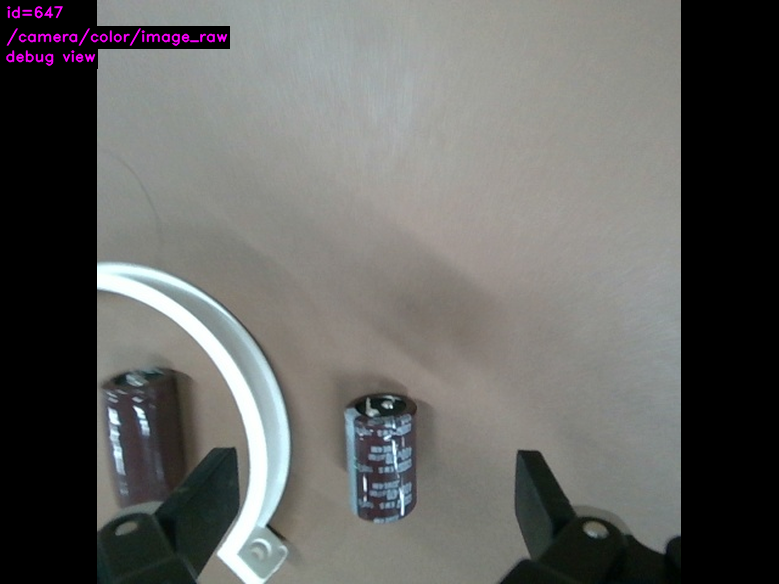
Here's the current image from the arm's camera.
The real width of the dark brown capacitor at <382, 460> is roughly 1.1in.
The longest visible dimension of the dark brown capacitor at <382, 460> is 2.1in.
